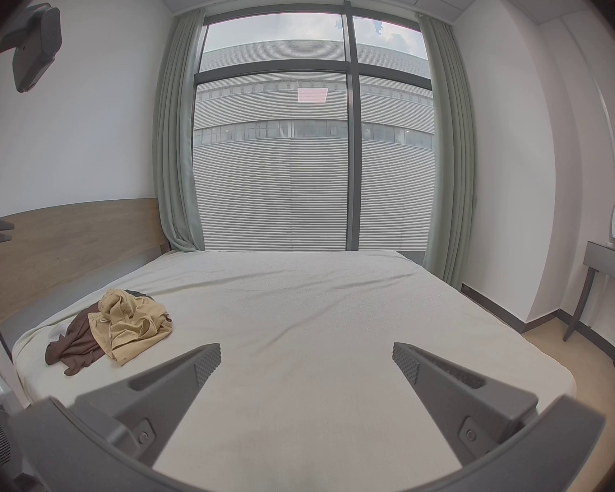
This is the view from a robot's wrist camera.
| depth margin the spot at x=305, y=172 over the spot at x=264, y=352 | 105 cm. |
| the spot at x=369, y=155 distance from lens | 138 cm. |
| the spot at x=438, y=154 rearward offset from the spot at x=225, y=291 | 48 cm. |
| Euclidean the spot at x=402, y=155–the spot at x=299, y=237 | 113 cm. |
